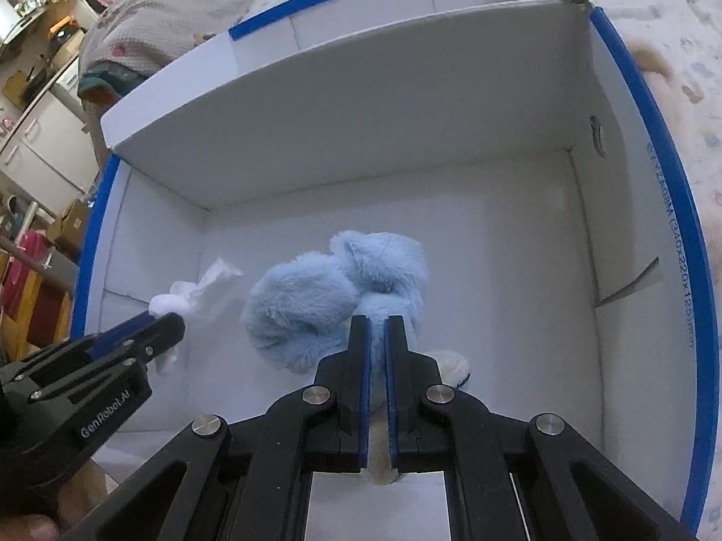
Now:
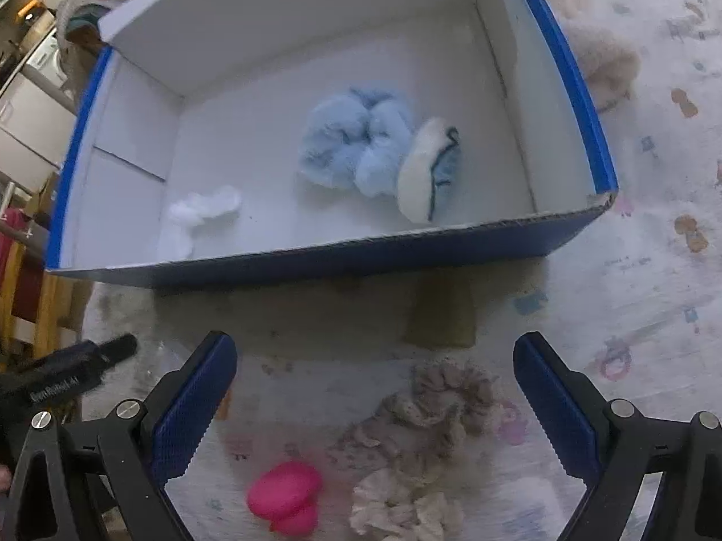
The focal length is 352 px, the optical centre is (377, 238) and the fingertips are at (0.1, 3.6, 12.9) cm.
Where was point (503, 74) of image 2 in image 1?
[599, 273]
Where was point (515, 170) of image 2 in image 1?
[589, 395]
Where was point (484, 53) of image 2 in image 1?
[577, 233]
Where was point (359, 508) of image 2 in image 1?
out of view
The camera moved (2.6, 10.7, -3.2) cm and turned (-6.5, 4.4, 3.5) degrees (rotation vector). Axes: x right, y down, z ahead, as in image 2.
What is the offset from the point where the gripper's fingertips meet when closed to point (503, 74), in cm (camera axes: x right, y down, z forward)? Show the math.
In image 1: (599, 273)
Lens distortion: too large to triangulate
Estimated depth: about 21.6 cm
Right of the camera: about 8.9 cm
Down from the camera: about -11.5 cm
Offset = (right, down, depth) - fingertips = (8.9, -11.5, 21.6) - (0.1, 3.6, 12.9) = (8.8, -15.1, 8.7) cm
Between the fingers? no
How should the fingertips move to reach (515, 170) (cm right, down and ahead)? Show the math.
In image 1: (589, 395)
Lens distortion: too large to triangulate
Estimated depth: about 20.8 cm
Right of the camera: about 8.8 cm
Down from the camera: about -4.3 cm
Offset = (right, down, depth) - fingertips = (8.8, -4.3, 20.8) - (0.1, 3.6, 12.9) = (8.7, -7.9, 7.9) cm
Between the fingers? no
